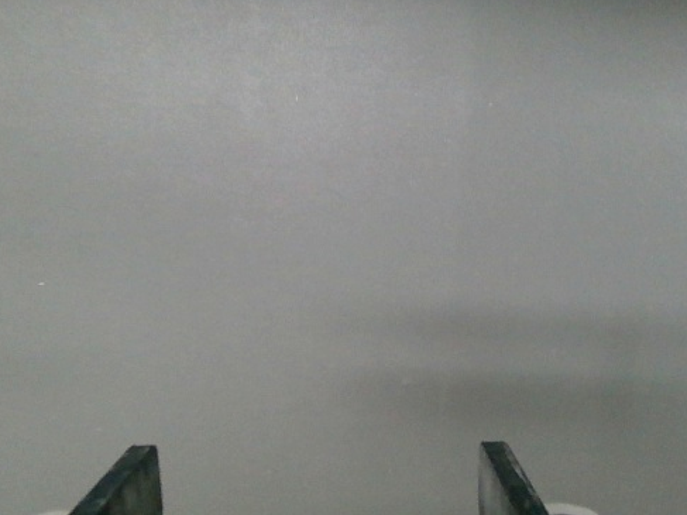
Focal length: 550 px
(1) Distance of point (x=335, y=280) from the lens, in inches?
Solution: 22.2
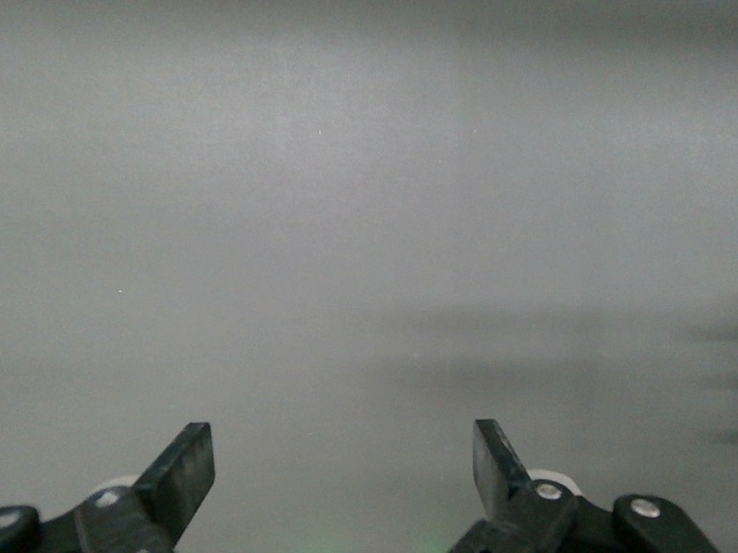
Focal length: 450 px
(2) Distance of point (x=120, y=468) from the lens, in inches?
Solution: 25.1
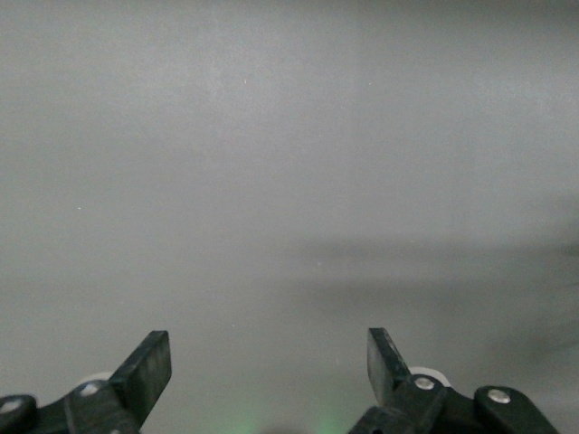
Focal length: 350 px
(3) Distance of point (x=370, y=27) from the lens, in inches?
Solution: 20.0
